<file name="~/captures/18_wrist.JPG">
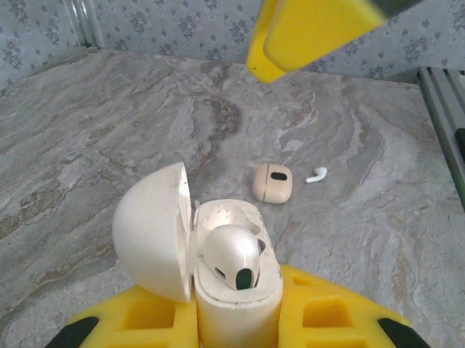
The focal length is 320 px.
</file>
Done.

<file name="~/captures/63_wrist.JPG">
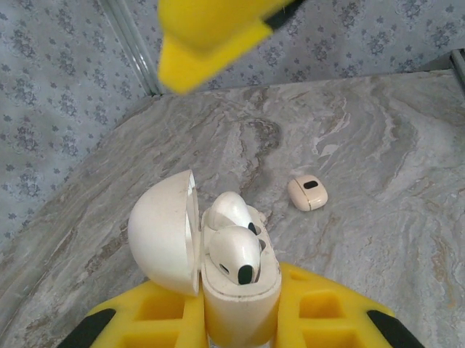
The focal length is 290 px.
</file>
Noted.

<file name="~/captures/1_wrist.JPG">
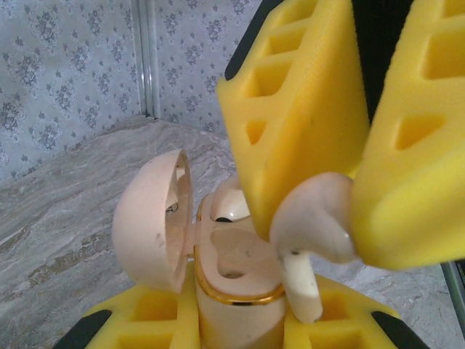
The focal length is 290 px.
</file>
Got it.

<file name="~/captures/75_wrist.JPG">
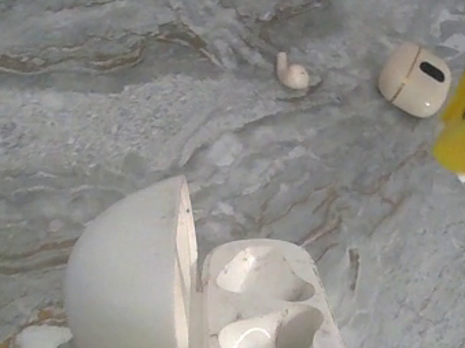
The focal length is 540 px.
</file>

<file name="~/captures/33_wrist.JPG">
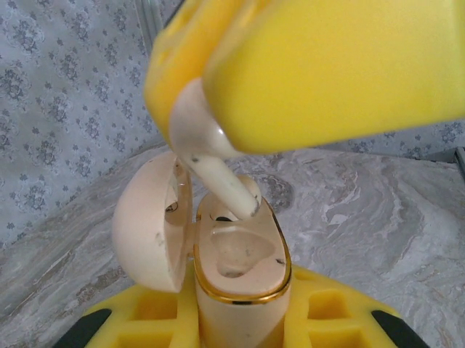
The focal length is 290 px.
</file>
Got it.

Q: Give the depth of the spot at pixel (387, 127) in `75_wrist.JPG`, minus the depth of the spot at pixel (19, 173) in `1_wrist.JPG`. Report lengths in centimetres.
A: -17.9cm
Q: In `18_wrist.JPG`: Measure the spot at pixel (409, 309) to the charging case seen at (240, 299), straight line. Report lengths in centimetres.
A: 28.7cm
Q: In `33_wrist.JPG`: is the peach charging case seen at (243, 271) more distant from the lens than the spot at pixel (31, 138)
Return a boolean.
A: false
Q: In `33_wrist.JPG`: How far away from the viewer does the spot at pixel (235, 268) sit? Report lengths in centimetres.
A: 6.3cm
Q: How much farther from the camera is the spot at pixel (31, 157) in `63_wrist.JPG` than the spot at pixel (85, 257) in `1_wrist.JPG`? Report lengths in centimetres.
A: 14.6cm
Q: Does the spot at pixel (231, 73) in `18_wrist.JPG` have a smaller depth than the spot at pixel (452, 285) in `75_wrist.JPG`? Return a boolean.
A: false
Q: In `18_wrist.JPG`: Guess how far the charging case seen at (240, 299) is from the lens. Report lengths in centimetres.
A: 6.4cm
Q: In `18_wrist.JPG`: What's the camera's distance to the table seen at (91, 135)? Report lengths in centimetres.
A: 45.1cm
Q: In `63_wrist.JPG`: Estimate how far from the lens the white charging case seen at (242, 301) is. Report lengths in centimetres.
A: 6.1cm
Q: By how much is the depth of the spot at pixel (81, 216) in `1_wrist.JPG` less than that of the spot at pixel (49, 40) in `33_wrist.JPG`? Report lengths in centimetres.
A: 7.5cm
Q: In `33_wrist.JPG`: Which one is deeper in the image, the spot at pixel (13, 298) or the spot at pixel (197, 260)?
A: the spot at pixel (13, 298)
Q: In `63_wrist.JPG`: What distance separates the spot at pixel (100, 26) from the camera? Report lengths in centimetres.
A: 67.2cm
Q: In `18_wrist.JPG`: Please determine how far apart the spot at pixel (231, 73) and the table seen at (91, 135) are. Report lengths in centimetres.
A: 27.7cm
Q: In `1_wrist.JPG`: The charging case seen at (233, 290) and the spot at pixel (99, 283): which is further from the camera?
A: the spot at pixel (99, 283)
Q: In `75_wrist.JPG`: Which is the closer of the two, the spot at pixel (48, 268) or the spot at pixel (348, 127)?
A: the spot at pixel (48, 268)
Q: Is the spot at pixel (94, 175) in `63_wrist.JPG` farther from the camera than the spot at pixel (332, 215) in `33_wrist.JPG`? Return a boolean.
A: true
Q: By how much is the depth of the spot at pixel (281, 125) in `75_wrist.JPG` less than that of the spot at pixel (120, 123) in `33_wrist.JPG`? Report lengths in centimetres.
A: 37.6cm
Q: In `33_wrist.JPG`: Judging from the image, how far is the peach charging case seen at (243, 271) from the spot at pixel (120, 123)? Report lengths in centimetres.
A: 70.0cm
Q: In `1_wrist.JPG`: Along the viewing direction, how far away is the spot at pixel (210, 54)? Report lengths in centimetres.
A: 69.4cm
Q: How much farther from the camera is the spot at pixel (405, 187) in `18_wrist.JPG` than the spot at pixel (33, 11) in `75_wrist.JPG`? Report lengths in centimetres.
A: 7.8cm
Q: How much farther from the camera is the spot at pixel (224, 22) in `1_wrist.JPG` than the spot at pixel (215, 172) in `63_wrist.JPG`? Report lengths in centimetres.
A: 16.9cm
